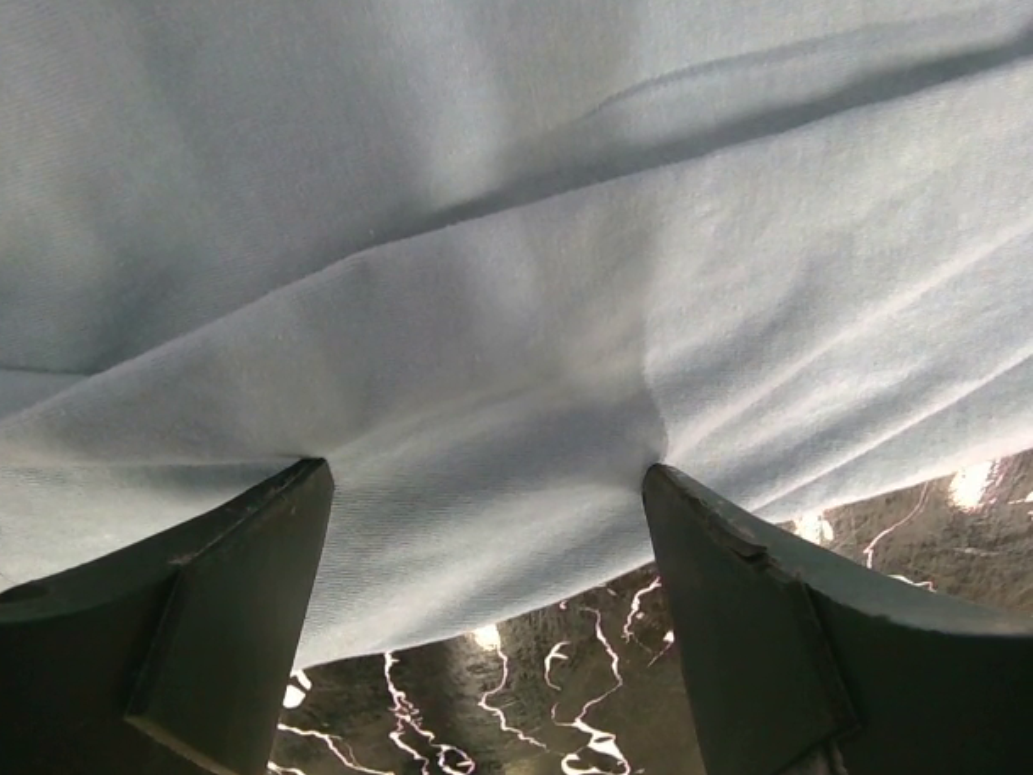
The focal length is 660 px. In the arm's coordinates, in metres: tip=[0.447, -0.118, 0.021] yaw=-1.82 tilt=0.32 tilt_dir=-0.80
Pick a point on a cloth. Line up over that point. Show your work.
Cloth: at (496, 246)
Going straight down, the gripper lands at: (479, 459)
Offset right in the image ≈ 0.002 m
Offset up in the image ≈ 0.051 m
Image right, in the arm's axes = (cos(yaw), sin(yaw)) = (cos(-1.82), sin(-1.82)) = (-0.247, -0.969)
Image up, in the arm's axes = (-sin(yaw), cos(yaw)) = (0.969, -0.247)
Move = offset right × image right + offset up × image up = 0.002 × (-0.247, -0.969) + 0.051 × (0.969, -0.247) = (0.049, -0.015) m
New position = tip + move = (0.447, -0.118) + (0.049, -0.015) = (0.496, -0.133) m
Distance to move = √(0.049² + (-0.015)²) = 0.051 m
Lined up to begin with (within 0.02 m)? 0.051 ≥ 0.02, so no
